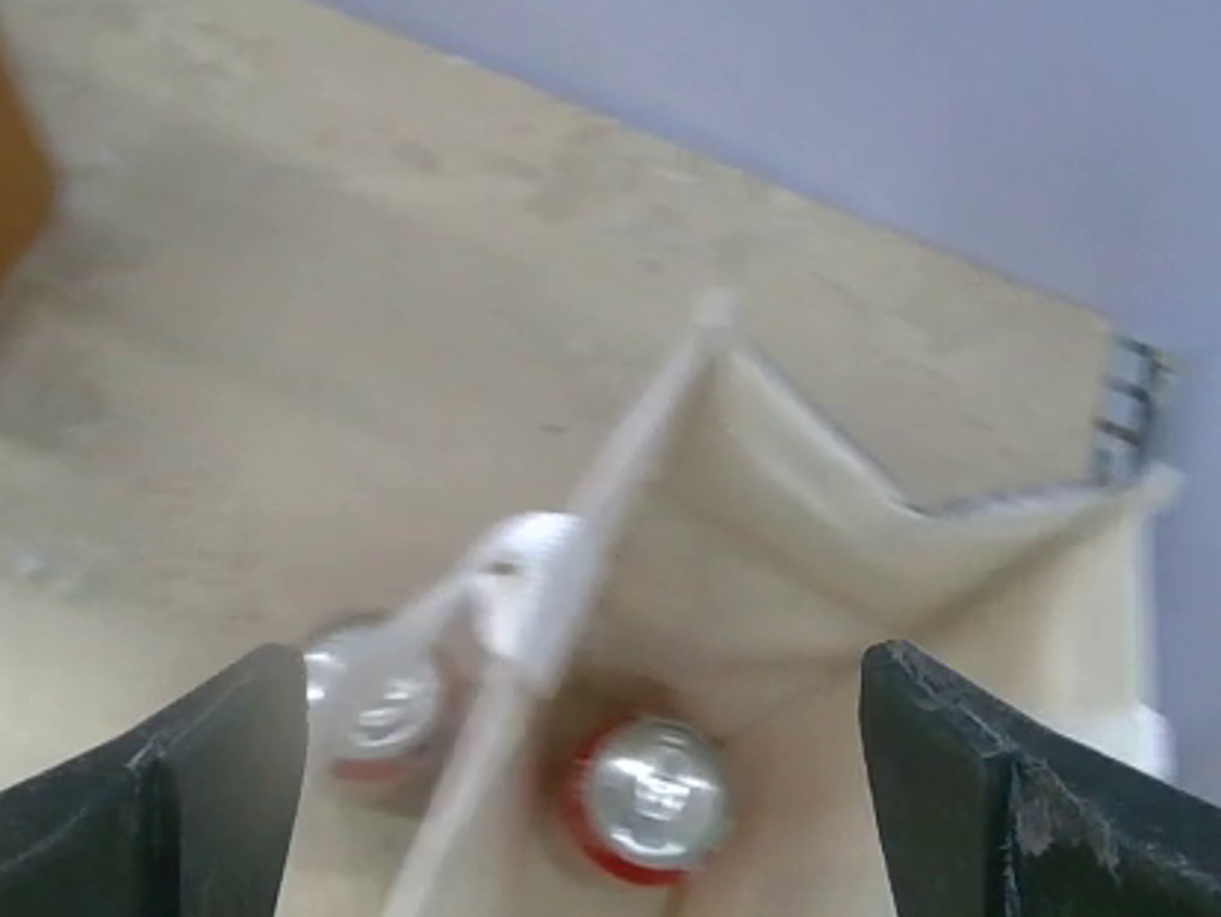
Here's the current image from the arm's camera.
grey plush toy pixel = No grey plush toy in view
can in frame = Yes
